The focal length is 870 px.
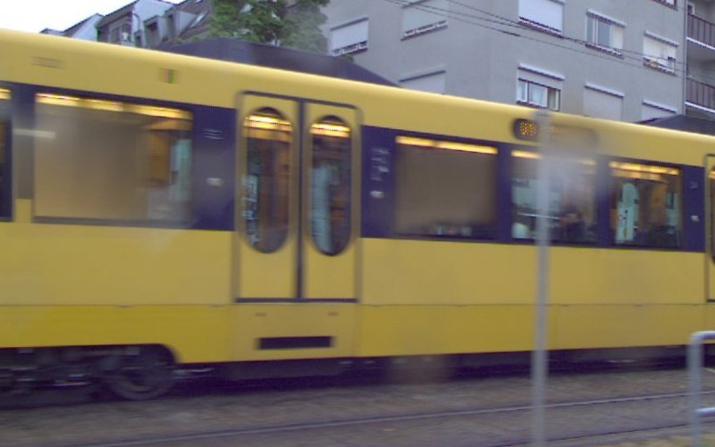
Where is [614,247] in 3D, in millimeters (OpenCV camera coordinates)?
(3505, 317, 11635)

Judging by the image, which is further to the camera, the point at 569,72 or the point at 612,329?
the point at 569,72

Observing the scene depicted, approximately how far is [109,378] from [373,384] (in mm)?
2780

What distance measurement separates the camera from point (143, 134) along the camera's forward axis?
36.3 feet

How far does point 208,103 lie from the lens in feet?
29.3

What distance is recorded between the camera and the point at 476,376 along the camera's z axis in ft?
34.1

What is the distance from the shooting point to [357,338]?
965cm

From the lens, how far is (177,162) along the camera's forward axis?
11139 mm

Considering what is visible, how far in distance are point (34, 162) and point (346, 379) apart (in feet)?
13.3

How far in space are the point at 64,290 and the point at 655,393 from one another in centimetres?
610

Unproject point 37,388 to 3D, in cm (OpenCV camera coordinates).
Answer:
(-301, 150, 837)

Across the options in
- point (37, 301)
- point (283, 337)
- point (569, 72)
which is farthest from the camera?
point (569, 72)

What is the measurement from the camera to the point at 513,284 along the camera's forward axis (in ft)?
35.2

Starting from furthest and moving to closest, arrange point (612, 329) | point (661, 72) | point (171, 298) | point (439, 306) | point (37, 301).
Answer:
1. point (661, 72)
2. point (612, 329)
3. point (439, 306)
4. point (171, 298)
5. point (37, 301)

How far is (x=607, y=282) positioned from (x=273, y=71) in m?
5.32

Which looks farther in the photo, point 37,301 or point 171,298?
point 171,298

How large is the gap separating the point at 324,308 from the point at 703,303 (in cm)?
618

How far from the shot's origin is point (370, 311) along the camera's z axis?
974cm

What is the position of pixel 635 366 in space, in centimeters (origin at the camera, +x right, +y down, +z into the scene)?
(385, 190, 1180)

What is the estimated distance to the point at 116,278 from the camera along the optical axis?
329 inches

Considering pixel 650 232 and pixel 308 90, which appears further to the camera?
pixel 650 232

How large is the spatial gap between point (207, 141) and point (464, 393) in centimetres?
419

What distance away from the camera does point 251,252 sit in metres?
9.08
